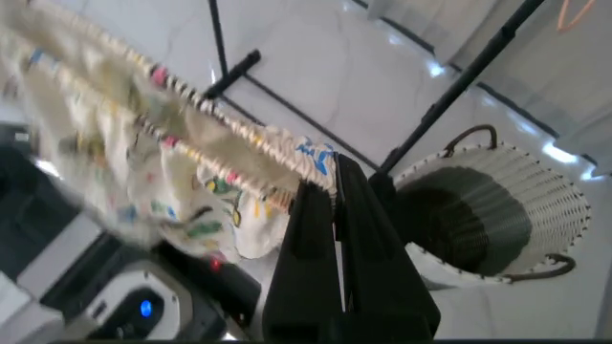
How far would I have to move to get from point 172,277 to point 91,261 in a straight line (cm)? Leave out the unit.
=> 13.2
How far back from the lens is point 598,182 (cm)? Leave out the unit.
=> 129.1
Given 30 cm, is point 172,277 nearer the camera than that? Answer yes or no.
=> No
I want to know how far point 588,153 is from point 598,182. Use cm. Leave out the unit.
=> 13.1
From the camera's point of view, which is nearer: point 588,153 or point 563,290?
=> point 563,290
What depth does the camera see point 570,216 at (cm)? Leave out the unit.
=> 75.7
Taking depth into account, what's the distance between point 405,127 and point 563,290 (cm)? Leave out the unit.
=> 82.9
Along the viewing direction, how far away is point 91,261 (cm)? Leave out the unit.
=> 49.9
